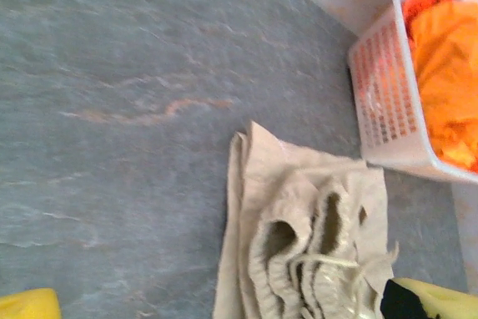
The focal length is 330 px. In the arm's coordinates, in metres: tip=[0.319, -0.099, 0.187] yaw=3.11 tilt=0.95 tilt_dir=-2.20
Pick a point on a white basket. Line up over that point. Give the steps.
White basket: pixel (394, 134)
Spot straight below the gripper: (67, 282)
Offset right in the image ≈ 0.372 m
Offset up in the image ≈ 0.179 m
Image right, in the arm's axes = (cos(yaw), sin(yaw)) = (cos(3.11), sin(3.11)) = (-1.000, 0.032)
Image up, in the arm's axes = (-sin(yaw), cos(yaw)) = (-0.032, -1.000)
Move = offset right * image right + offset up * image up = 0.372 * (-1.000, 0.032) + 0.179 * (-0.032, -1.000) = (-0.378, -0.167) m
Goal = tip + move = (0.319, -0.099) + (-0.378, -0.167) = (-0.059, -0.266) m
Distance to move = sqrt((-0.378)^2 + (-0.167)^2) = 0.413 m
Already lined up (within 0.02 m)? 0.413 >= 0.02, so no
